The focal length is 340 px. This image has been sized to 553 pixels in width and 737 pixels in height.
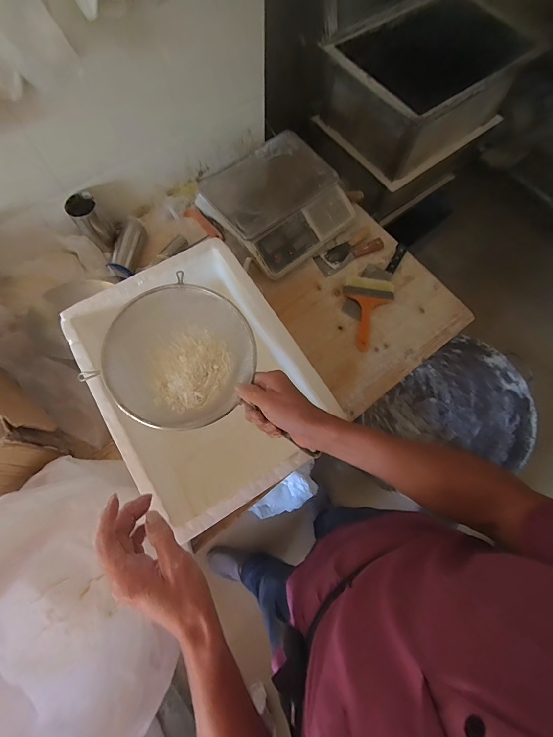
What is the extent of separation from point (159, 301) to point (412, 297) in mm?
694

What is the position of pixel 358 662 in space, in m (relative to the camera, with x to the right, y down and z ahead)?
(0.069, 0.247, 0.287)

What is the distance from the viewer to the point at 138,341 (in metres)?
0.545

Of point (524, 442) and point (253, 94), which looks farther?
point (524, 442)

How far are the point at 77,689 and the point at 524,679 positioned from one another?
581mm

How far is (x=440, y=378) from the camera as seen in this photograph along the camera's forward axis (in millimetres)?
1245

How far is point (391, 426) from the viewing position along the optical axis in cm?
121.6

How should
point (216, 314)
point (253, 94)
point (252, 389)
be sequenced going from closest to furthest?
point (252, 389), point (216, 314), point (253, 94)

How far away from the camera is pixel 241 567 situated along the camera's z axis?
4.238 feet

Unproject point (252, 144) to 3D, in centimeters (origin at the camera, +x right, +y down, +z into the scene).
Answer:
(-7.5, -69.4, 105.7)

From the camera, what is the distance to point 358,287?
3.072 feet

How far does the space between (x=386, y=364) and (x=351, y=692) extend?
0.704 m

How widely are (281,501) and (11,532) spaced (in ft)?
3.097

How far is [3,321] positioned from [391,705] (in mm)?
1000

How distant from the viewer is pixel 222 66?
84.1 centimetres

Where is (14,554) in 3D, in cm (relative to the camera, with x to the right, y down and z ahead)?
(-33.1, 23.5, 43.2)

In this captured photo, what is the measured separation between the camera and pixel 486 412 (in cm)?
121.1

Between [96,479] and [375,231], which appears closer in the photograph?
[96,479]

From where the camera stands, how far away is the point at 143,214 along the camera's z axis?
39.01 inches

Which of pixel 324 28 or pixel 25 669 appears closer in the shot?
pixel 25 669

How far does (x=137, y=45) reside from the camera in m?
0.689

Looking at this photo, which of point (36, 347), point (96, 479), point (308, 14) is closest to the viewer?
point (96, 479)

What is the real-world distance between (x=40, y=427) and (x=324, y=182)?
88.6 centimetres
